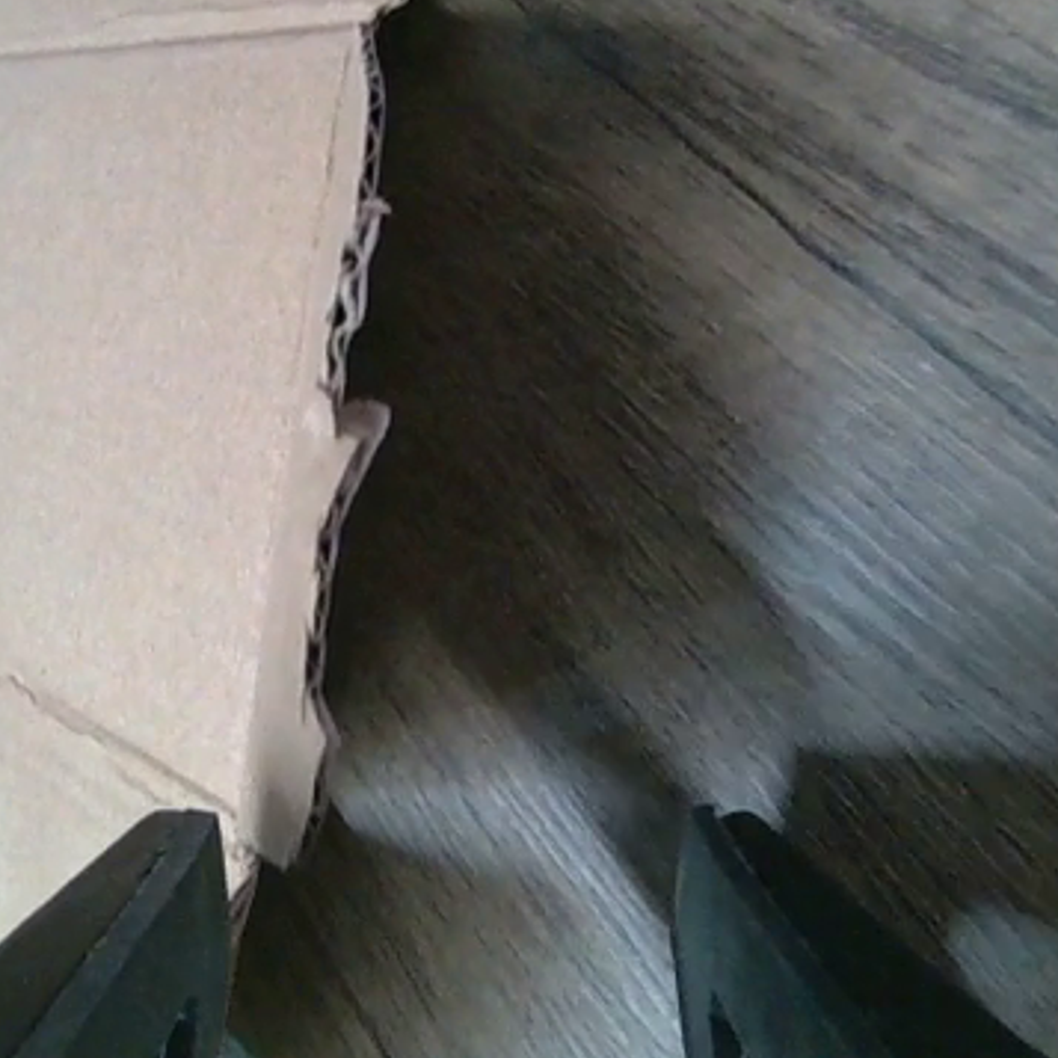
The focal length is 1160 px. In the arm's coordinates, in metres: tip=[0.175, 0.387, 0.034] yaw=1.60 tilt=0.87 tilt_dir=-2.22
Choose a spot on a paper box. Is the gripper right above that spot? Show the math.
Paper box: at (7, 291)
Where the gripper would land: (602, 832)
Error right in the image: about -0.100 m
Error up in the image: about 0.065 m
Image right, in the arm's axes = (cos(yaw), sin(yaw)) = (cos(1.60), sin(1.60)) = (-0.029, 1.000)
Image up, in the arm's axes = (-sin(yaw), cos(yaw)) = (-1.000, -0.029)
Move = error right * image right + error up * image up = -0.100 * (-0.029, 1.000) + 0.065 * (-1.000, -0.029) = (-0.062, -0.102) m
Target = tip + move = (0.175, 0.387) + (-0.062, -0.102) = (0.113, 0.285) m
Distance to move = sqrt((-0.062)^2 + (-0.102)^2) = 0.119 m
Lined up (within 0.02 m)? 0.119 >= 0.02, so no
